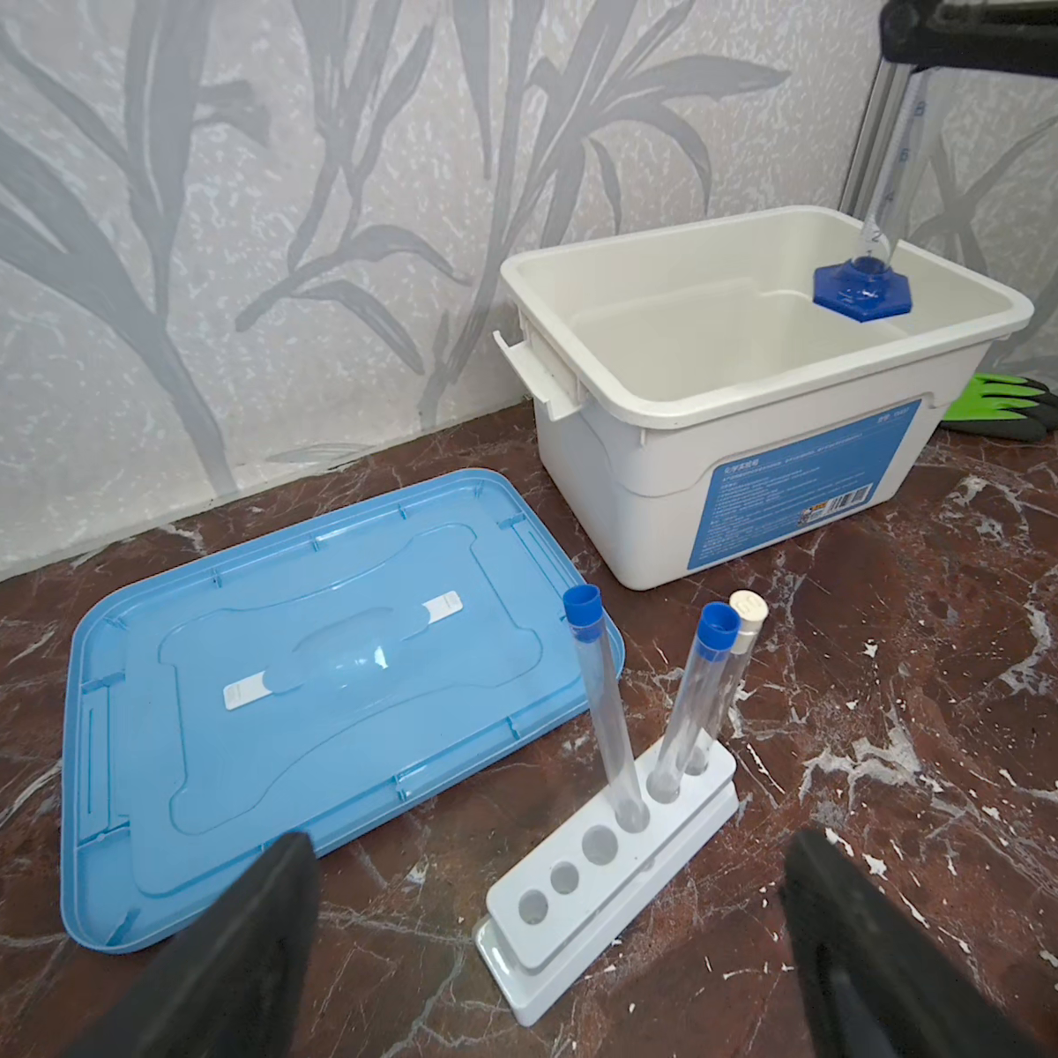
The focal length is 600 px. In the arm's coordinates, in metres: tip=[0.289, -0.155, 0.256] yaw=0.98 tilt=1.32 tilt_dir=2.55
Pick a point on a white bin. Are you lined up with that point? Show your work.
White bin: pixel (632, 430)
Going straight down, the gripper lands: below the picture
Gap right in the picture ≈ 0.050 m
Gap up in the picture ≈ 0.255 m
Picture right, in the arm's axes = (cos(yaw), sin(yaw)) = (cos(0.98), sin(0.98)) = (0.557, 0.830)
Picture up, in the arm's axes = (-sin(yaw), cos(yaw)) = (-0.830, 0.557)
Move = gap right × picture right + gap up × picture up = 0.050 × (0.557, 0.830) + 0.255 × (-0.830, 0.557) = (-0.184, 0.184) m
Goal = tip + move = (0.289, -0.155) + (-0.184, 0.184) = (0.105, 0.029) m
Length of the move = √((-0.184)² + 0.184²) = 0.260 m
Lined up (within 0.02 m)? 0.260 ≥ 0.02, so no
